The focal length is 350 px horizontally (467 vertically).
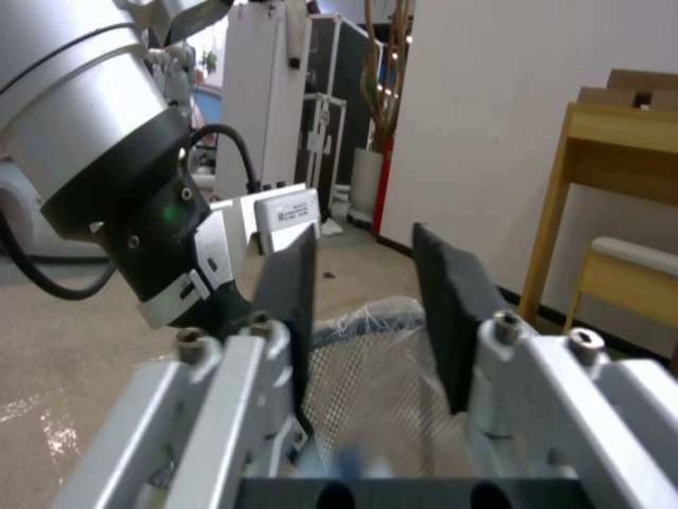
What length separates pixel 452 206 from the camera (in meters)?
2.098

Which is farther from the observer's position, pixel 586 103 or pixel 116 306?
pixel 586 103

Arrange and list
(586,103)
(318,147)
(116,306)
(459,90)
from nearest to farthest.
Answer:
(116,306) < (586,103) < (459,90) < (318,147)

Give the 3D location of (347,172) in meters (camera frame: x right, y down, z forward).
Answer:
(0.057, -0.524, 2.981)

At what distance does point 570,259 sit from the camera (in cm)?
176.3

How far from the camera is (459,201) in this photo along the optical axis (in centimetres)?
206.8

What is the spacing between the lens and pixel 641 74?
4.125ft

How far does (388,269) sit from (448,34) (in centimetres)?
111.1

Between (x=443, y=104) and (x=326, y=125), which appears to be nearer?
(x=443, y=104)

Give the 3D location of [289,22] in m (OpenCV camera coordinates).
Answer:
(-0.304, -1.024, 2.037)

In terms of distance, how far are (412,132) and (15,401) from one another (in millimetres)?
2071

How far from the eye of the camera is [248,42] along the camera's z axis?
215.5 cm

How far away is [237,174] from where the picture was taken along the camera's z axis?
7.410 ft

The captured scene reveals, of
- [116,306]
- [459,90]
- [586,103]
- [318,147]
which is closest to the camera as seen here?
[116,306]

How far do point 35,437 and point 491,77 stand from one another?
213.8 centimetres

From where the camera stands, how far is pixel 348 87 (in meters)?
3.011

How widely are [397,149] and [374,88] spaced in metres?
0.582

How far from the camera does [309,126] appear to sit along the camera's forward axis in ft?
8.295

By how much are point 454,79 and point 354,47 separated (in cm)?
127.8

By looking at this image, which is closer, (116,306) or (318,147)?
(116,306)

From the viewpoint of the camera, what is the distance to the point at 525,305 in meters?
1.525

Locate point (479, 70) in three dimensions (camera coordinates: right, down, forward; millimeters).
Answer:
(790, -777, 1952)

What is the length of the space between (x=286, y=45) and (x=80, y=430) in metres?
1.864
